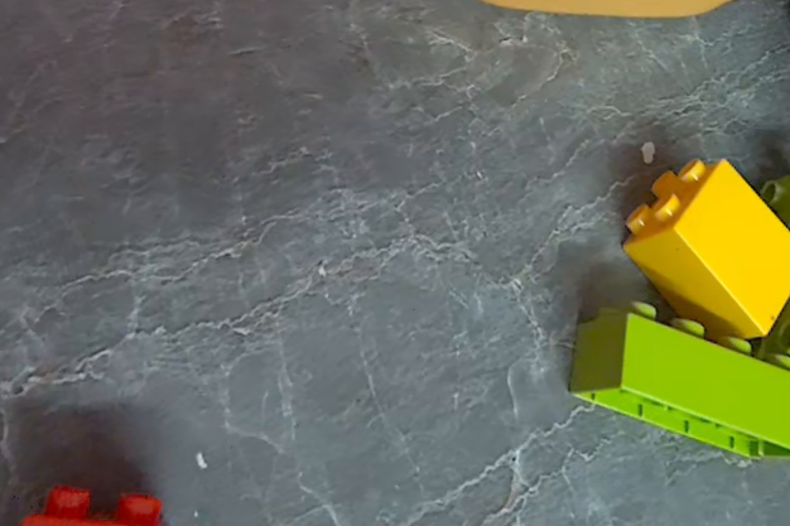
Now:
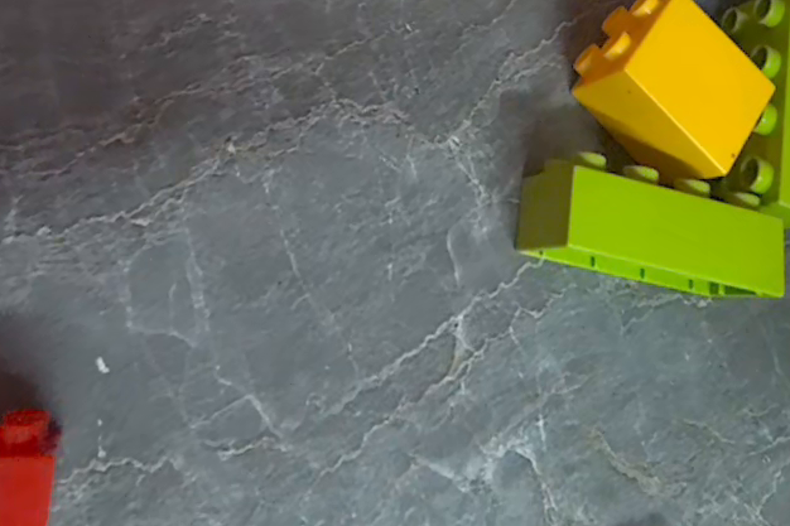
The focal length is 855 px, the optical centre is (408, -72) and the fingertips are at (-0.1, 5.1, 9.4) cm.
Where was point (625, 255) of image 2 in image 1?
[672, 402]
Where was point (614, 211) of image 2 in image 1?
[663, 358]
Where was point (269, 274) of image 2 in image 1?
[349, 391]
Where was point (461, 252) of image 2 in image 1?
[519, 390]
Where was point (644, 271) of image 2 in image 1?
[688, 423]
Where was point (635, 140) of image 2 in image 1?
[681, 296]
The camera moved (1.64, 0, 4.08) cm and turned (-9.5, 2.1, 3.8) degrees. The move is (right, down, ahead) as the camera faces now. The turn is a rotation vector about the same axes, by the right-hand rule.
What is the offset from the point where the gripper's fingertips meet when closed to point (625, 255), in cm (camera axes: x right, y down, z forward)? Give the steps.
Same point in image 1: (672, 402)
Lens distortion: small, but non-square pixels can throw off triangulation
Estimated depth ≈ 21.4 cm
Right of the camera ≈ 5.4 cm
Down from the camera ≈ 7.7 cm
Offset = (right, down, depth) − fingertips = (5.4, 7.7, 21.4) − (-0.1, 5.1, 9.4) = (5.5, 2.6, 12.0) cm
Is that point where the fingertips would close? no
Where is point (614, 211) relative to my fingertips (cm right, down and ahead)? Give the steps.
Same point in image 1: (663, 358)
Lens distortion: small, but non-square pixels can throw off triangulation
Estimated depth ≈ 21.8 cm
Right of the camera ≈ 5.2 cm
Down from the camera ≈ 6.8 cm
Offset = (right, down, depth) − fingertips = (5.2, 6.8, 21.8) − (-0.1, 5.1, 9.4) = (5.3, 1.7, 12.4) cm
Is that point where the fingertips would close? no
